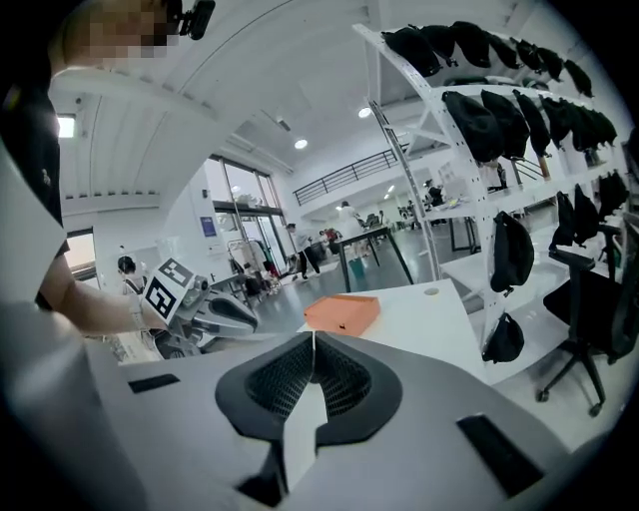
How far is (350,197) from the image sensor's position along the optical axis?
19.222ft

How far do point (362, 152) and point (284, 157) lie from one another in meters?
3.219

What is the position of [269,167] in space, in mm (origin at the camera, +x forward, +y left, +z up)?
(5208, 1875, 3363)

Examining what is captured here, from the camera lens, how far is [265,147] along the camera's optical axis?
15.006ft

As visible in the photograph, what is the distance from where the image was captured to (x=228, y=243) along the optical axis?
11.092 feet

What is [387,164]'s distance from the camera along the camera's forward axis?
5164 millimetres

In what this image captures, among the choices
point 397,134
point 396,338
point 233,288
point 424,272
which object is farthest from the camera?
point 397,134

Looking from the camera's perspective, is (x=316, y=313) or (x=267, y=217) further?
(x=267, y=217)

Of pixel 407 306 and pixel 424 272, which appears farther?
pixel 424 272

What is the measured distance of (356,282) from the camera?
2329 mm

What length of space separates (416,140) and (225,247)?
142.92 inches

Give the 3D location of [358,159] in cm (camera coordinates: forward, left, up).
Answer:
(543.7, -166.4, 386.8)

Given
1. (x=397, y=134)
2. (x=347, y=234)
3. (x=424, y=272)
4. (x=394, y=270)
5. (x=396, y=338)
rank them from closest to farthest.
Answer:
(x=396, y=338)
(x=424, y=272)
(x=394, y=270)
(x=347, y=234)
(x=397, y=134)

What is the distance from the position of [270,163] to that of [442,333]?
655.0 centimetres

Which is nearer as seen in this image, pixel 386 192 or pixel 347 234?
pixel 347 234

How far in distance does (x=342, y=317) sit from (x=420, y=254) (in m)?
2.613

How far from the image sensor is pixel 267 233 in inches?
193.38

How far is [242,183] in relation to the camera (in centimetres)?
435.1

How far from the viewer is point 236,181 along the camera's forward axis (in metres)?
4.122

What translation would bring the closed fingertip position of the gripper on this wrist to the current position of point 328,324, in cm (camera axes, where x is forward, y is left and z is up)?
(37.8, -4.5, -18.5)

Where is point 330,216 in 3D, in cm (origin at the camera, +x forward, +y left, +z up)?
(621.0, -54.9, 161.1)

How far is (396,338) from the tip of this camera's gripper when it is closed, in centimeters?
39.8

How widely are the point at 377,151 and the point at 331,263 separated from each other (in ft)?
16.118

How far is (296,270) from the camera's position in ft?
16.147

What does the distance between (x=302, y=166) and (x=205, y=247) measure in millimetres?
5164

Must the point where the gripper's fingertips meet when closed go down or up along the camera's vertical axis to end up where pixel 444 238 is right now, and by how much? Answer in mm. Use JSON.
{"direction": "up", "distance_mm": 401}

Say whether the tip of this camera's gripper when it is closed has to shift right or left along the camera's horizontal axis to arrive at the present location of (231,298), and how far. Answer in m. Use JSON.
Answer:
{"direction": "left", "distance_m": 0.177}
